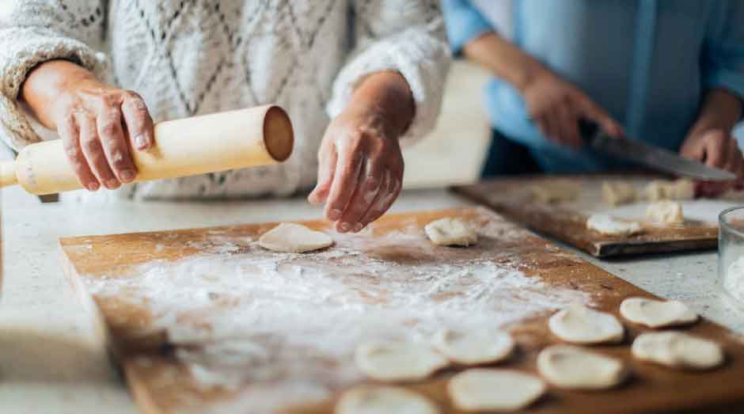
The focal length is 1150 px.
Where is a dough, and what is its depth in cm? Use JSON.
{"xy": [677, 350], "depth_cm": 104.4}
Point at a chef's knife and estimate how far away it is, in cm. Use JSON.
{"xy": [648, 154], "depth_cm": 163.0}
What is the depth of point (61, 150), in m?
1.226
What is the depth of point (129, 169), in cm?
121.0
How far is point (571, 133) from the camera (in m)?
1.770
